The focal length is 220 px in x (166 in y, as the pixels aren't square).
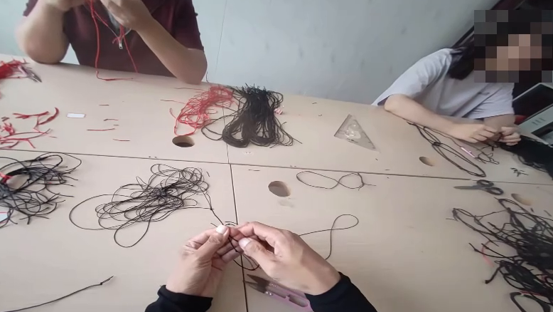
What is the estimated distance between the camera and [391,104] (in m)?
1.040

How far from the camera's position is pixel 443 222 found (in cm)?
53.5

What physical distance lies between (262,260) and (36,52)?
2.850ft

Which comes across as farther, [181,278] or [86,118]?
[86,118]

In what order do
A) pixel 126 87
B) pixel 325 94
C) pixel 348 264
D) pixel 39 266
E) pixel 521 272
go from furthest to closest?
pixel 325 94
pixel 126 87
pixel 521 272
pixel 348 264
pixel 39 266

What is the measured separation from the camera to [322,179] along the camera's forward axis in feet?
1.772

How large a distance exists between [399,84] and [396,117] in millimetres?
206

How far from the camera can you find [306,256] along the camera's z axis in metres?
0.224

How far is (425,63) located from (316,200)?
90.9 centimetres

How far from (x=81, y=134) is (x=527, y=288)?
95.4 cm

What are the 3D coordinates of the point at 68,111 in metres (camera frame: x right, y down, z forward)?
(-0.479, -0.138, 0.482)

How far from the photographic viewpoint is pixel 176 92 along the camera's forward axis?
0.693 metres

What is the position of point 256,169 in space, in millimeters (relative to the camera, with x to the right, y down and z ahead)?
(-46, 41, 498)

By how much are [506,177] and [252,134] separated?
807 mm

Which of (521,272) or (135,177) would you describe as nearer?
(135,177)

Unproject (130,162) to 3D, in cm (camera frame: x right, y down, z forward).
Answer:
(-28.7, 1.5, 40.5)

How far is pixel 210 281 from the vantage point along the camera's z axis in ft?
0.761

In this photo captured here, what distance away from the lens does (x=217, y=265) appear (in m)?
0.258

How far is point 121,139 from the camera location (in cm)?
45.7

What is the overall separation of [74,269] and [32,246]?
75mm

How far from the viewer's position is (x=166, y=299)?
0.187 m

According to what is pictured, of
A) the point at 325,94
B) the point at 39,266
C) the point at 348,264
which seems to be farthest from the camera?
the point at 325,94

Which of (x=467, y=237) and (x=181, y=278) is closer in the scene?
(x=181, y=278)
